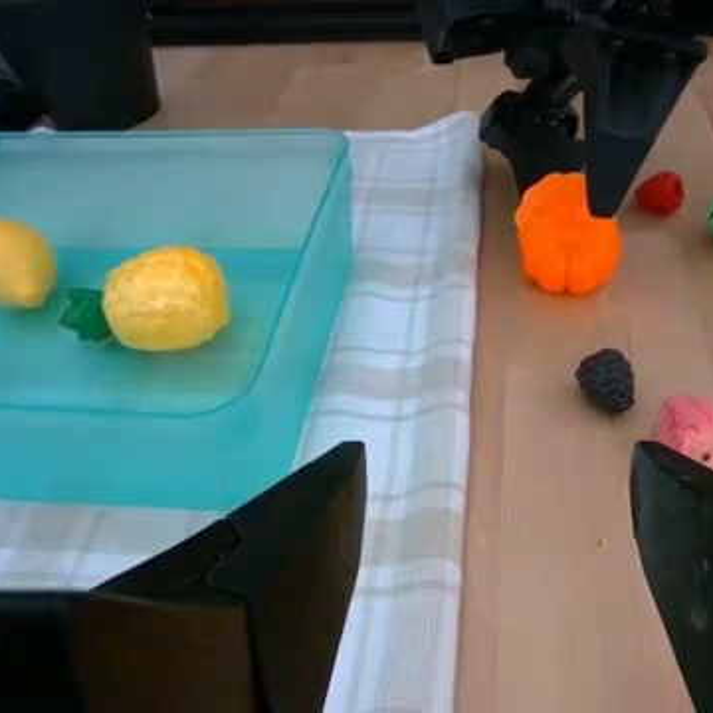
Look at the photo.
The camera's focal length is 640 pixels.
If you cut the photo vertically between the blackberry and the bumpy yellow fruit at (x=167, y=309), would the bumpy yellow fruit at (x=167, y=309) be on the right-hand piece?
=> no
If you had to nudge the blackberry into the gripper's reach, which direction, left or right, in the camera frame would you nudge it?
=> left
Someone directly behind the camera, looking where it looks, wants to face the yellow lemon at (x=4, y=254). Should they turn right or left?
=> left
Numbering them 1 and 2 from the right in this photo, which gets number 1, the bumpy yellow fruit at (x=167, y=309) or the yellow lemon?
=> the bumpy yellow fruit
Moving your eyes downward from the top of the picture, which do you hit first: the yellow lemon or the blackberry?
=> the yellow lemon
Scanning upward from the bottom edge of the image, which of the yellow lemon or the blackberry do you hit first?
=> the blackberry
